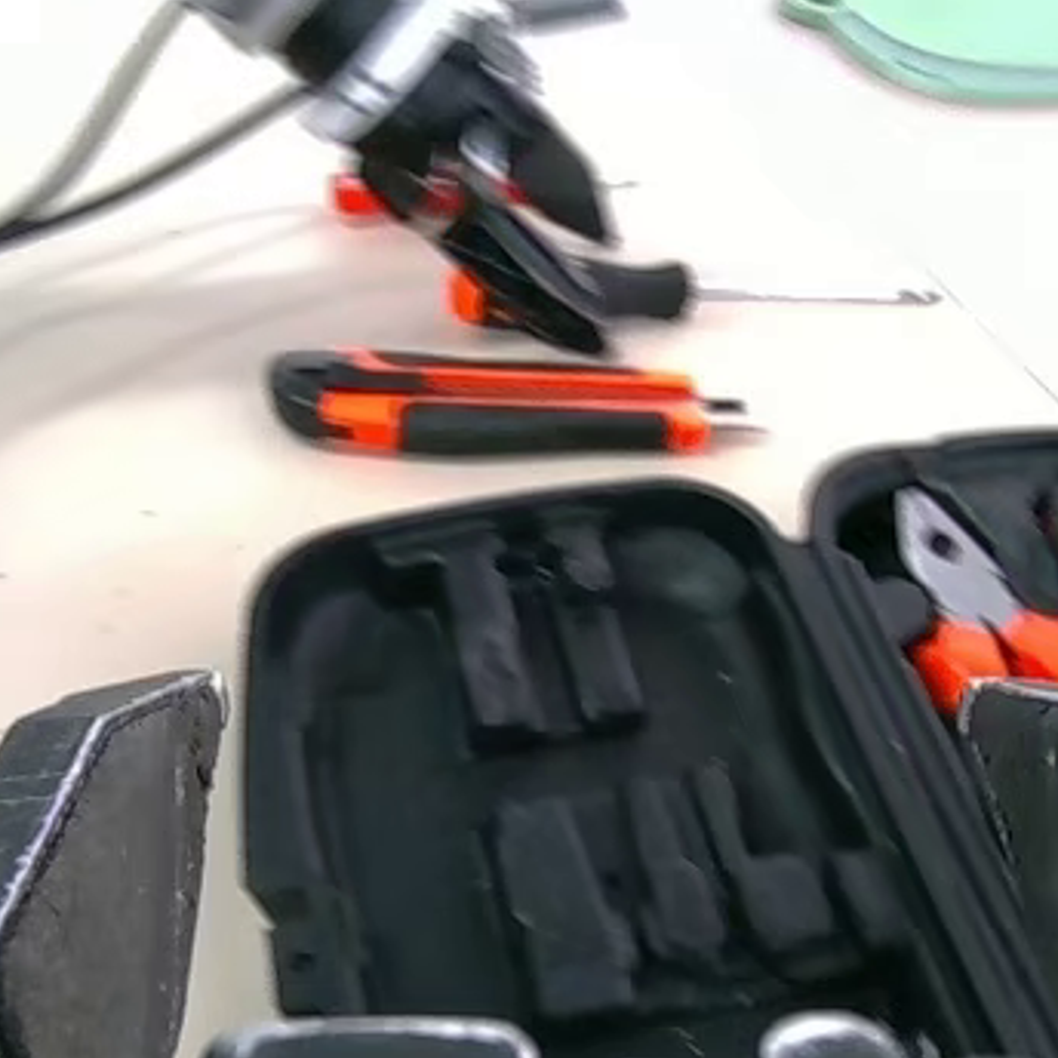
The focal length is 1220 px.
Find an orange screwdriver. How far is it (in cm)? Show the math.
Pixel: (352, 398)
Edges: (273, 395), (742, 424)
Size in pixels = √((742 − 273)² + (424 − 395)²) = 470 px
Physical size ≈ 14.8 cm
Distance from the camera = focal length × physical size ÷ size in pixels = 1220 × 14.8 ÷ 470 = 38.4 cm
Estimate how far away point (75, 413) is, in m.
0.393
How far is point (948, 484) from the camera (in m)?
0.342
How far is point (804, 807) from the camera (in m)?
0.282
